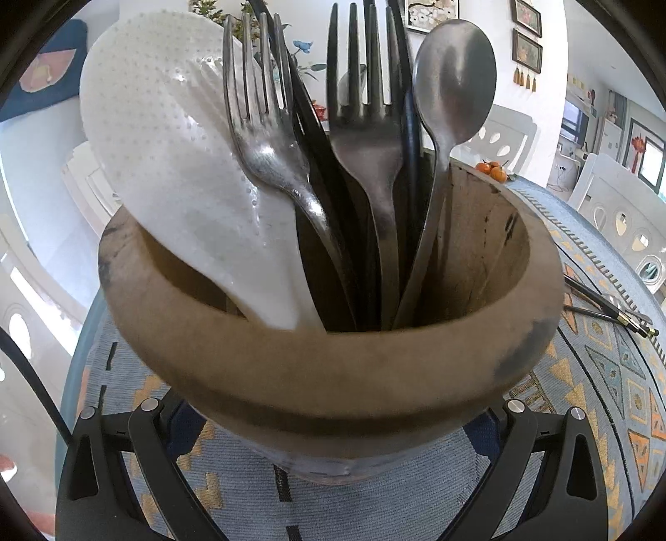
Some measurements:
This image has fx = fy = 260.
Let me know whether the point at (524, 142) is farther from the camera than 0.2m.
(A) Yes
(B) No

(A) Yes

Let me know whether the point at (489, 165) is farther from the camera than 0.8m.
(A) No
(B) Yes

(A) No

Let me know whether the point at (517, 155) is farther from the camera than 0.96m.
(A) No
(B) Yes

(A) No

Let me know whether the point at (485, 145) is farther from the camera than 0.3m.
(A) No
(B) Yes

(B) Yes

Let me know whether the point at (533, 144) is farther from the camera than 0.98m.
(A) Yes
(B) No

(B) No

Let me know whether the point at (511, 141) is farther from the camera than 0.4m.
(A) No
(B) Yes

(B) Yes

